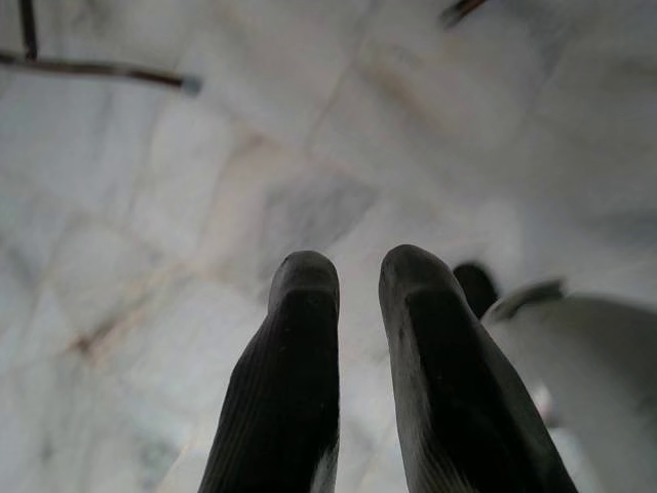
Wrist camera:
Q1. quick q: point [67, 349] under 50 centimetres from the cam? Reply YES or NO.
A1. NO

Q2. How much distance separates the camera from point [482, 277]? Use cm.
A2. 62.6 centimetres

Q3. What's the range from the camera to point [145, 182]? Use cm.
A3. 77.1 centimetres

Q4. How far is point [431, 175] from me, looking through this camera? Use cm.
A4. 64.2 centimetres

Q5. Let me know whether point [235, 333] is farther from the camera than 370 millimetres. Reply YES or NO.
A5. YES

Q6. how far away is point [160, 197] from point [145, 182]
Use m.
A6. 0.048 metres

